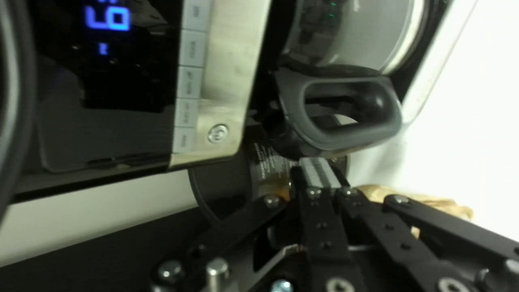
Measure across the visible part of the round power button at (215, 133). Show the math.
Physical span: about 1.3 cm
Edge pixels: (208, 133), (228, 133)
Span in the image = 228 - 208 = 20 px
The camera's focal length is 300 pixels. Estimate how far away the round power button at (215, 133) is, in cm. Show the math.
Depth = focal length * physical span / span in the image = 300 * 1.3 / 20 = 19.5 cm
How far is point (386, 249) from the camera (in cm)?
9.0
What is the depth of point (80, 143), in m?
0.14
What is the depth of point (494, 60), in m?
0.27
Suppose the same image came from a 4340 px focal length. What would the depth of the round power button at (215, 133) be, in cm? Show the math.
Depth = focal length * physical span / span in the image = 4340 * 1.3 / 20 = 282.1 cm
